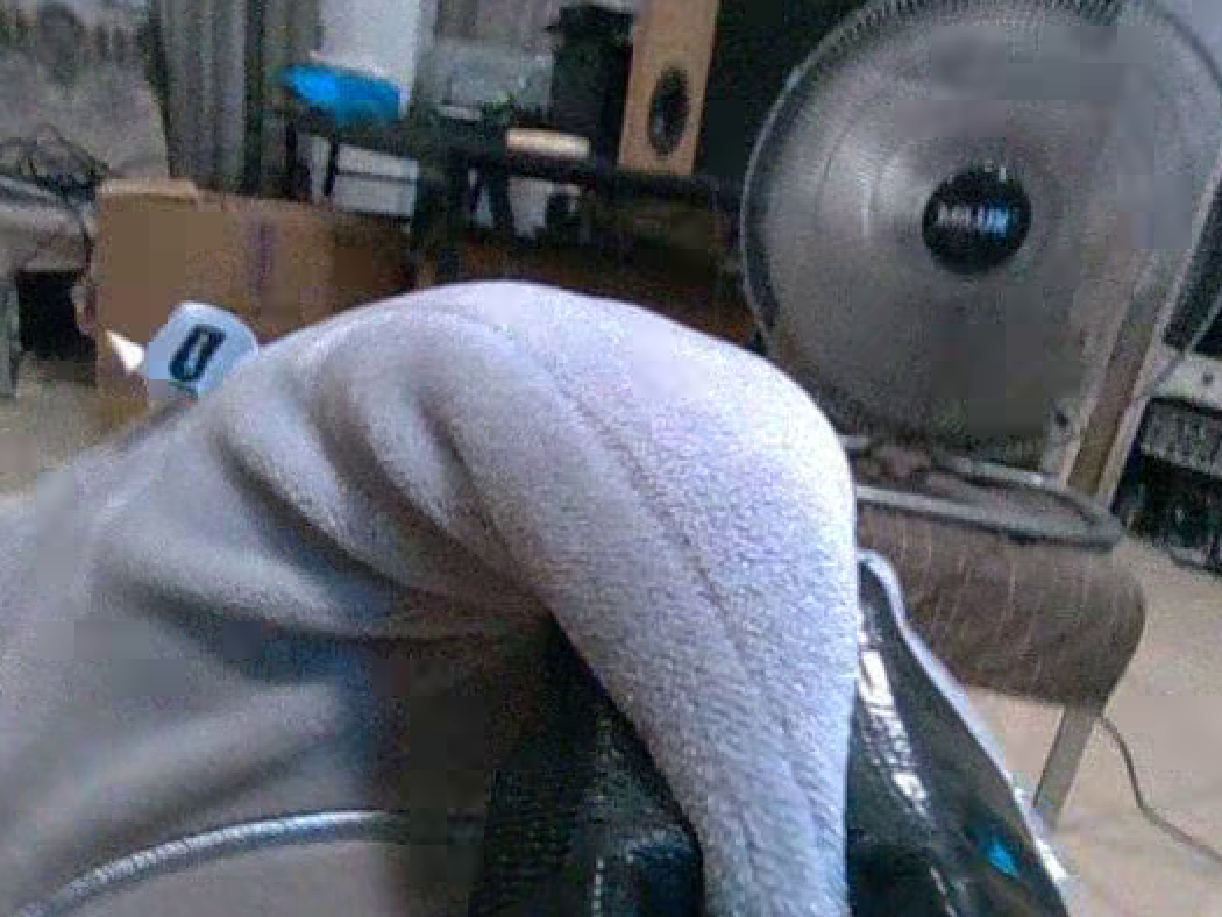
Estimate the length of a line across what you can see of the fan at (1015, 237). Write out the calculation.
Actual span: about 42.1 cm
Edge pixels: (844, 21), (1110, 357)
Span in the image = sqrt((1110 - 844)^2 + (357 - 21)^2) = 429 px
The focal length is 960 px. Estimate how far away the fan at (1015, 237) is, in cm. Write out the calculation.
Depth = focal length * actual span / span in the image = 960 * 42.1 / 429 = 94.2 cm
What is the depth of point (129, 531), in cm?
9.8
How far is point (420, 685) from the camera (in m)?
0.096
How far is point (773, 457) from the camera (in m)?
0.068
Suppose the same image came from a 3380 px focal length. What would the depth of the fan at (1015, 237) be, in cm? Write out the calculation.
Depth = focal length * actual span / span in the image = 3380 * 42.1 / 429 = 331.7 cm
